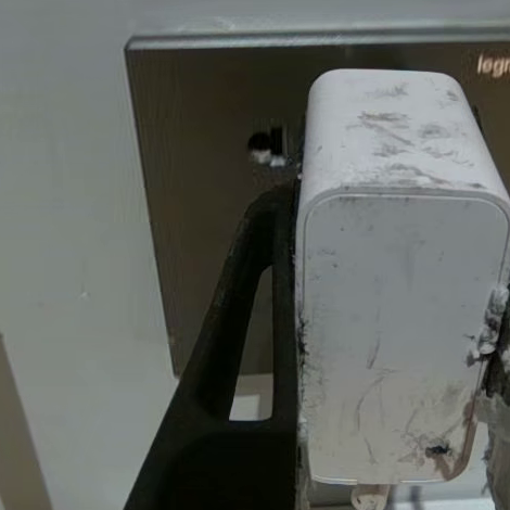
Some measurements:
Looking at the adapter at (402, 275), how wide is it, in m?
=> 0.033
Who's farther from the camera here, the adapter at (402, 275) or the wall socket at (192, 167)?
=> wall socket
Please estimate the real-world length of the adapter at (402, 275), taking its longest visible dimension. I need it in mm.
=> 77
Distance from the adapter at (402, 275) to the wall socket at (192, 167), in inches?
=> 2.6
